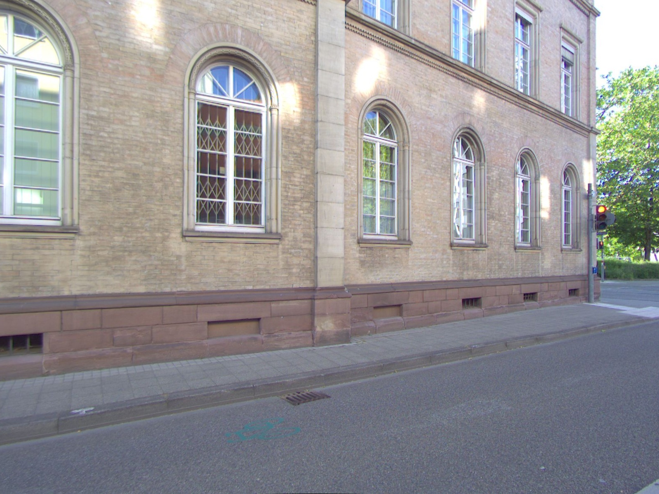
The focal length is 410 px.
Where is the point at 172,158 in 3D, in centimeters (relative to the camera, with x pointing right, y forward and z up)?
(-228, 583, 123)

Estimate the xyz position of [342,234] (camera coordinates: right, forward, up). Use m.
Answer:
(0.25, 7.69, 0.23)

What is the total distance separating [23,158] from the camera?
5.48 meters

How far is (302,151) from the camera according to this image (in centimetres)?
688

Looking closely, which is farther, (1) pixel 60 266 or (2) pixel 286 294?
(2) pixel 286 294

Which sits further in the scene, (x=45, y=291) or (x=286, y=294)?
(x=286, y=294)

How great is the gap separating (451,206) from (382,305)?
3.66 m

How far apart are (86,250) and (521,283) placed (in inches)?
431

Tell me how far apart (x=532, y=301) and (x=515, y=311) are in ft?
6.32

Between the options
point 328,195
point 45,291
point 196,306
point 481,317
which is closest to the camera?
point 45,291

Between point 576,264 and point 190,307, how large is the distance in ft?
45.3

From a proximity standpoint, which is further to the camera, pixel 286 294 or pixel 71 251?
pixel 286 294

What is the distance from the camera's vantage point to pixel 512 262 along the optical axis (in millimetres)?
11664

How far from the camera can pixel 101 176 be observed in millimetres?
5388

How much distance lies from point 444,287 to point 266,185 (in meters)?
5.03

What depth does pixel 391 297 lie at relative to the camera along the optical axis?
8.37 m

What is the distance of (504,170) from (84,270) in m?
10.4

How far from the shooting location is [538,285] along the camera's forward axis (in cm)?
1246

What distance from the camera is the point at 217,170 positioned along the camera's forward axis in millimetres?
6627

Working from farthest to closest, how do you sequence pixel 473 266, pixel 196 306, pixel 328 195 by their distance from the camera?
pixel 473 266, pixel 328 195, pixel 196 306

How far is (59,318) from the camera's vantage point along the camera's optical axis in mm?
5063

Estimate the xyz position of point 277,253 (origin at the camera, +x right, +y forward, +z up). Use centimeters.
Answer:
(-87, 667, -10)

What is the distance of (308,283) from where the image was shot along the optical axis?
22.7 ft
